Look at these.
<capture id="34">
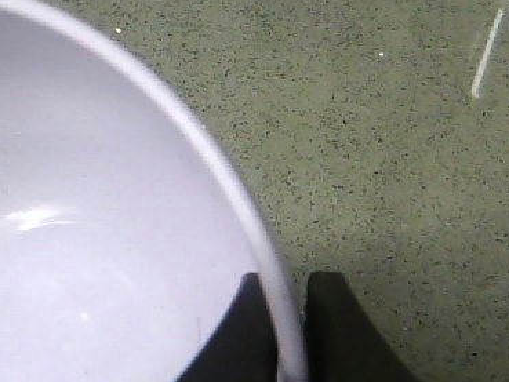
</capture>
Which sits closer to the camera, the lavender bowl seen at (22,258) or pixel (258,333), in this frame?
Pixel (258,333) is closer to the camera.
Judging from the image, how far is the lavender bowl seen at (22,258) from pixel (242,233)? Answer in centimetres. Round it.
approx 6 centimetres
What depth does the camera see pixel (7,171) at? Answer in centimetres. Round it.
Looks like 16 centimetres.
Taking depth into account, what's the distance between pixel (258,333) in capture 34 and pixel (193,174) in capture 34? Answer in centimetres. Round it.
Around 6 centimetres.
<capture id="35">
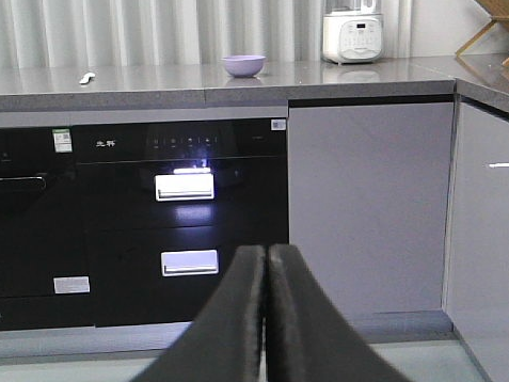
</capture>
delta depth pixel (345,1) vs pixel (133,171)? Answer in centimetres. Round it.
by 37 centimetres
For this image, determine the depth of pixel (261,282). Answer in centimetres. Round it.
The depth is 10 centimetres.
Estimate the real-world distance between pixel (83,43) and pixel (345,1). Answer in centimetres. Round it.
Close to 98 centimetres.
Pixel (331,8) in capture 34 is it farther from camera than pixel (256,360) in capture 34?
Yes
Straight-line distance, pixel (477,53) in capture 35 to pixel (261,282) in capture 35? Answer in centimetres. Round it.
~213 centimetres
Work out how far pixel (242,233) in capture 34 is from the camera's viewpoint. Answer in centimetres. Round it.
About 14 centimetres.
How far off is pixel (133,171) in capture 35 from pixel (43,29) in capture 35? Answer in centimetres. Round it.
approx 89 centimetres
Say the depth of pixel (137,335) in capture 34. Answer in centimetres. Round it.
Pixel (137,335) in capture 34 sits about 16 centimetres away.
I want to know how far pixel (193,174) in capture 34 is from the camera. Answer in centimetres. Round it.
Maybe 14 centimetres.
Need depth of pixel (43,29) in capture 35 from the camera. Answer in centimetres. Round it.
Looks like 200 centimetres.
